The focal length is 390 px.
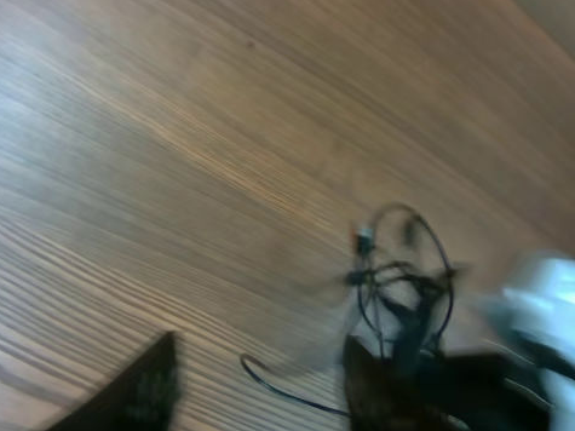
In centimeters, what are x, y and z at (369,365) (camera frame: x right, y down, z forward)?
(1.6, 2.9, 7.6)

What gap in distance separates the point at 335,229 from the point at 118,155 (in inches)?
8.97

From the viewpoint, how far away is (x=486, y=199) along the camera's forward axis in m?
0.497

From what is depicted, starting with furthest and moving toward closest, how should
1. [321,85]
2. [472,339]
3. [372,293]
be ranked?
[472,339]
[372,293]
[321,85]

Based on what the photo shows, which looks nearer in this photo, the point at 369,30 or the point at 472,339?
the point at 369,30

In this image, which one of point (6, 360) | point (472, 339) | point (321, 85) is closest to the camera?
point (6, 360)

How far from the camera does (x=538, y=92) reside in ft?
1.721

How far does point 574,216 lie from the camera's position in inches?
21.82

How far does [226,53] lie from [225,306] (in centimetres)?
24.5

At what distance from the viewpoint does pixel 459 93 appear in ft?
1.570

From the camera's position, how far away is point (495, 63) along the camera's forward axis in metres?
0.497

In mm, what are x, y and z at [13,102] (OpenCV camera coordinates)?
(-227, -94, 311)

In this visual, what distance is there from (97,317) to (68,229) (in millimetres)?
82

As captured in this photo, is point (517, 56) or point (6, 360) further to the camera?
point (517, 56)

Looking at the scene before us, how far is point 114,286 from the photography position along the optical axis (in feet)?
1.124

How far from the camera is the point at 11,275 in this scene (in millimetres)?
313

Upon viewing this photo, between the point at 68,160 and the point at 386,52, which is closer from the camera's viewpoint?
the point at 68,160

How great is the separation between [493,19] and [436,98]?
0.135 metres

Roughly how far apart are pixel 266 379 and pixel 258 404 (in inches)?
1.05

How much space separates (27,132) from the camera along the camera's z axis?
315mm

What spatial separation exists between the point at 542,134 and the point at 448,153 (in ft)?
0.518

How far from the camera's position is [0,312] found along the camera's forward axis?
12.23 inches

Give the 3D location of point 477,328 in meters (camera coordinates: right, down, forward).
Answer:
(0.235, 0.140, 0.497)
